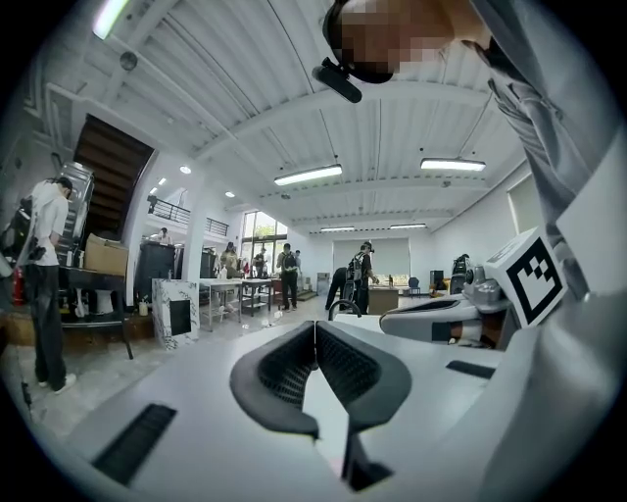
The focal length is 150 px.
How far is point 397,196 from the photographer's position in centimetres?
331.5

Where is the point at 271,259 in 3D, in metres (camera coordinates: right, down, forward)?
(-1.440, 0.282, 5.045)

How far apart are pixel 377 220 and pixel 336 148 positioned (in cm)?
298.1

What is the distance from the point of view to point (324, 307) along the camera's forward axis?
4003 mm

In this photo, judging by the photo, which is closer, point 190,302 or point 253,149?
point 190,302

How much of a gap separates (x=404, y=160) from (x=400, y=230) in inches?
129.32

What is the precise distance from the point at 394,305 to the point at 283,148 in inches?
118.11

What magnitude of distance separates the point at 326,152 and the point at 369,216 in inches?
113.25

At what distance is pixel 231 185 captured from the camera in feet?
8.796

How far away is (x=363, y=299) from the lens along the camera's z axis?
251.0cm

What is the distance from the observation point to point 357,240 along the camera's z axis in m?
5.112

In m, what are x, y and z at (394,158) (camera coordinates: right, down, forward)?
(1.368, -1.572, 2.080)

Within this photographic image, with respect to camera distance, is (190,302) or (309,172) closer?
(190,302)

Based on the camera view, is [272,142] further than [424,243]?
No

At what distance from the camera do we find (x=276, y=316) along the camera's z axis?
3.064 m

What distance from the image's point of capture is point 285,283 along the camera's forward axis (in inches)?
148.98

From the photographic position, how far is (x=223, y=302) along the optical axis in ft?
8.411

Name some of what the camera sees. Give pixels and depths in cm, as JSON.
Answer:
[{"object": "hall", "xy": [285, 275], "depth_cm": 378.1}]
